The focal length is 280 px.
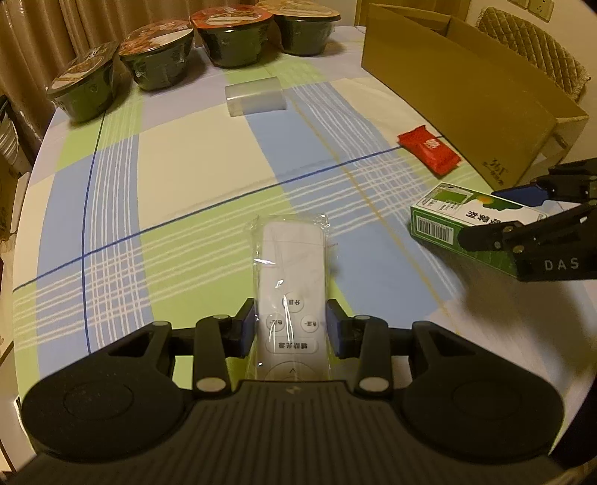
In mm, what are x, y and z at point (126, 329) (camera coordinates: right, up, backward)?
(-136, -73, -186)

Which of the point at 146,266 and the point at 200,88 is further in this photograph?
the point at 200,88

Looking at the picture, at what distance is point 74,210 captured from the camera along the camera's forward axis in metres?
0.24

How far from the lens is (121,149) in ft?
0.96

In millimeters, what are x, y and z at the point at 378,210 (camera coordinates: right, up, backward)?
(77, 26, -252)

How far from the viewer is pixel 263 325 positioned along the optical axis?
0.487ft

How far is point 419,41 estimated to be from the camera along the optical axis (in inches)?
10.65

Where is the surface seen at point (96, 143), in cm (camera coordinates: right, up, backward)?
(-28.3, 13.4, -30.3)

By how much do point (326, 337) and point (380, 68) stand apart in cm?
41.3

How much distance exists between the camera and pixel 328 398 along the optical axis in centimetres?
5.7

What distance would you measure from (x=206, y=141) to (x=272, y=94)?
0.334 ft

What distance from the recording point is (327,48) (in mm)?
456

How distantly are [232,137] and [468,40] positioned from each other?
1.558ft

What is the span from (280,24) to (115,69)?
29.1cm

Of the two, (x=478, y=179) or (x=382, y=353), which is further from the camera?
(x=478, y=179)

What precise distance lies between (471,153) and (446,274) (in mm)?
176

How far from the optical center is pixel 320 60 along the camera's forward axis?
0.42m

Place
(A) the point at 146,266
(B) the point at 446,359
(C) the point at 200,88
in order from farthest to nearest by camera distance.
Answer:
(C) the point at 200,88 > (A) the point at 146,266 > (B) the point at 446,359

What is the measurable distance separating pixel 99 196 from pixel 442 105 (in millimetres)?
431

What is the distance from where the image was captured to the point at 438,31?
37.4 centimetres

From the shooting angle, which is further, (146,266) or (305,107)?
(305,107)

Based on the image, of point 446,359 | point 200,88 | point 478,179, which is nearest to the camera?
point 446,359

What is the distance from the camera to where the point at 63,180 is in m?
0.27
